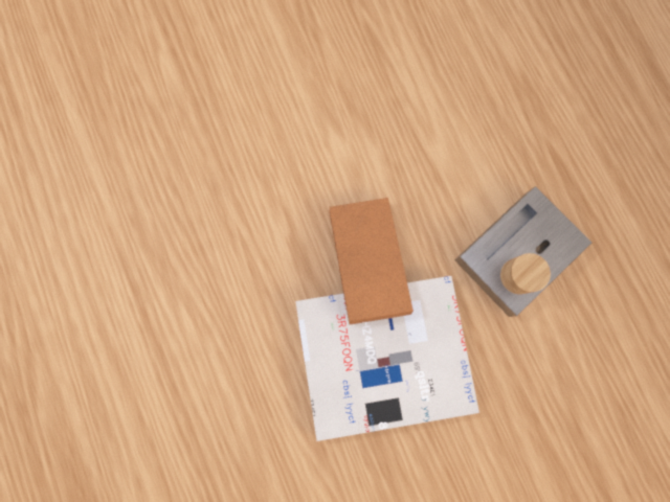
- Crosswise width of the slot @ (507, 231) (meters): 0.011
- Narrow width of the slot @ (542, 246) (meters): 0.006
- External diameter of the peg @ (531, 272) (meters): 0.029
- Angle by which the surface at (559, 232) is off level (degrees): 0
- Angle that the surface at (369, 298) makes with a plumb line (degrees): 79
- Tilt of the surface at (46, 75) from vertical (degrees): 90
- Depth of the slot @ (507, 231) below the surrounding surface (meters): 0.010
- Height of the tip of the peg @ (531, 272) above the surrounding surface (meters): 0.024
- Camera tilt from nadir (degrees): 9
